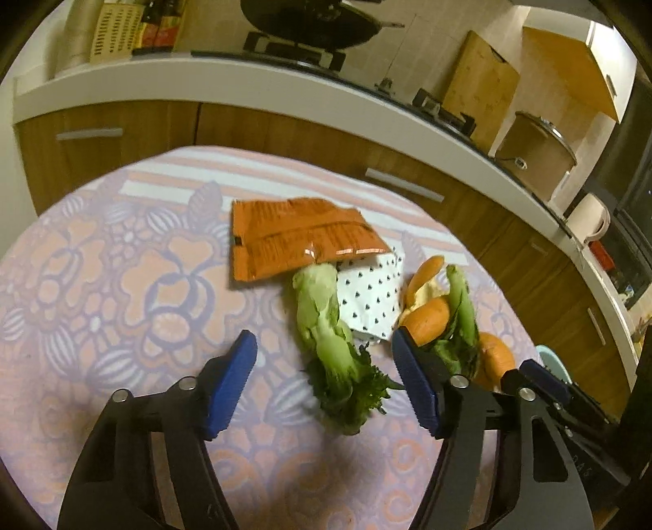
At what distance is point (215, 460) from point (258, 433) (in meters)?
0.027

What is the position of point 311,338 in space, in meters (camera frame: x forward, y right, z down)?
(0.131, -0.008, 0.037)

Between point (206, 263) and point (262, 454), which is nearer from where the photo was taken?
point (262, 454)

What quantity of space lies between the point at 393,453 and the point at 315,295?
105 millimetres

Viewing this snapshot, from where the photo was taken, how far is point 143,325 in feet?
0.353

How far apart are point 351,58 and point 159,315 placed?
2.862 feet

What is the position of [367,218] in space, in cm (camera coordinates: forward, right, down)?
(25.0, 4.2, -5.2)

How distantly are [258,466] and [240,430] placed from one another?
20 millimetres

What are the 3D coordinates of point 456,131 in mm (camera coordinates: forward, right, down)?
(474, 313, -333)

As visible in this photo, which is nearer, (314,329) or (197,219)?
(314,329)

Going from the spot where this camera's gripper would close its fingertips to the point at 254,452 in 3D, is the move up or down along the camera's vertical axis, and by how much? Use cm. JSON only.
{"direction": "down", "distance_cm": 5.2}

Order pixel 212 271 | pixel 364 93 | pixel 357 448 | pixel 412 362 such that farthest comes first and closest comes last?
pixel 364 93 > pixel 212 271 > pixel 357 448 > pixel 412 362

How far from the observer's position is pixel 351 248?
6.34 inches

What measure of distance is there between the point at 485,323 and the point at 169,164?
35.7 centimetres

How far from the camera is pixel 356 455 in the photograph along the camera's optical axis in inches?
4.20

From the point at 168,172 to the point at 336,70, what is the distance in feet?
1.547

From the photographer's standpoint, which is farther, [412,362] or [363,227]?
[363,227]

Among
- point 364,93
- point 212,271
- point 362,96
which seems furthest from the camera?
point 364,93

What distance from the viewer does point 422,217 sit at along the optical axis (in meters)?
0.301

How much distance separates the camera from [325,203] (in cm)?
19.9

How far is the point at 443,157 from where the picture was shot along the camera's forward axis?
302 millimetres

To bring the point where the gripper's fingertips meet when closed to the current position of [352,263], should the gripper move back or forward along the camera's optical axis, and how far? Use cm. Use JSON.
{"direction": "forward", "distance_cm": 4.6}

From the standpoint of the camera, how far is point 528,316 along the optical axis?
701mm

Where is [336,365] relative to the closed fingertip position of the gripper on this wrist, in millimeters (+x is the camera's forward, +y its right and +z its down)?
(-16, 5, 11)

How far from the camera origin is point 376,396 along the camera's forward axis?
108 mm

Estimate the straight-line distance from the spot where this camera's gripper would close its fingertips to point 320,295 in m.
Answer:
0.022

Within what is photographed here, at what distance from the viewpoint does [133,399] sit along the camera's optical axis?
60mm
